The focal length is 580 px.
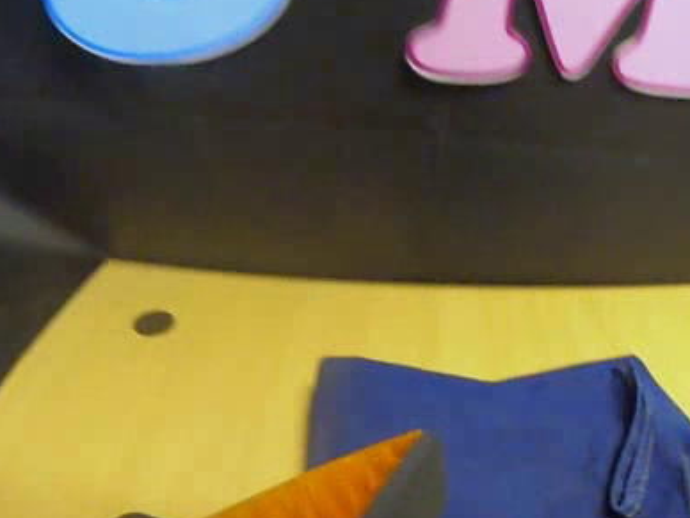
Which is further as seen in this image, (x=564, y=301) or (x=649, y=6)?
(x=564, y=301)

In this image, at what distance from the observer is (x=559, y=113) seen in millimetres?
521

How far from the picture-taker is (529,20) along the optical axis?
1.504 feet

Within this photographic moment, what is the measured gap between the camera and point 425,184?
2.002 feet

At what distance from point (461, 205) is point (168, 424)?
420 millimetres

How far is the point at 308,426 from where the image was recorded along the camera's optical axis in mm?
528

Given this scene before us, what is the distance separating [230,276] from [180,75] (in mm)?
314

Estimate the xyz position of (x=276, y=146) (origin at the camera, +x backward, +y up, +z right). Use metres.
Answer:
(-0.601, 0.130, -0.078)

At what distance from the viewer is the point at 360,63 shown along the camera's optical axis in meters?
0.518

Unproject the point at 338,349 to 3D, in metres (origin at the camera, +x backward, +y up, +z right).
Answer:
(-0.633, -0.113, -0.012)

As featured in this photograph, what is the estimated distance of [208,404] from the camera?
0.568 meters

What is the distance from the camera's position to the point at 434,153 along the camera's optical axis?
579mm

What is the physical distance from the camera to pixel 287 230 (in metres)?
0.692

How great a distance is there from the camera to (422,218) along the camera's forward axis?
2.118 ft

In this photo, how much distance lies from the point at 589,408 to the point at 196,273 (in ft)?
1.763

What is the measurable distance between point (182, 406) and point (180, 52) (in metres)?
0.389

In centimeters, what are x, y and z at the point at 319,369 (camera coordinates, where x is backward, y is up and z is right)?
(-58.2, -12.6, -3.2)

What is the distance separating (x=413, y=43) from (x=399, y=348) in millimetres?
359

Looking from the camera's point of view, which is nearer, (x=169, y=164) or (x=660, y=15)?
(x=660, y=15)

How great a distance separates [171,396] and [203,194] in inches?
10.18
